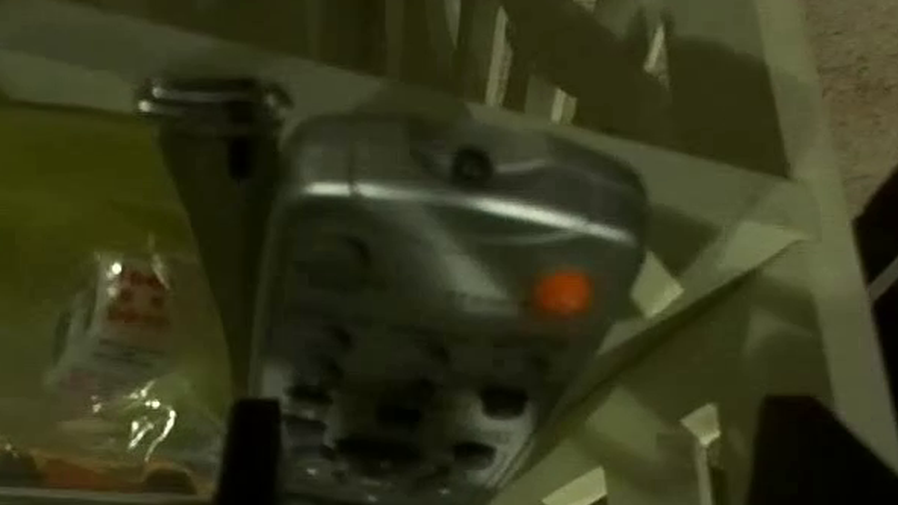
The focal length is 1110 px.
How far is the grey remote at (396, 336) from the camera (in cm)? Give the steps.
True span ~ 4.7 cm
Edge pixels: (252, 312), (586, 368)
Apparent span = sqrt((586 - 252)**2 + (368 - 312)**2) = 339 px
Distance = focal length * true span / apparent span = 1110 * 4.7 / 339 = 15.4 cm
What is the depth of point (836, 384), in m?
0.19
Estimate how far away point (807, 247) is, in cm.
20.1
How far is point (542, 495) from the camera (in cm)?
28.1
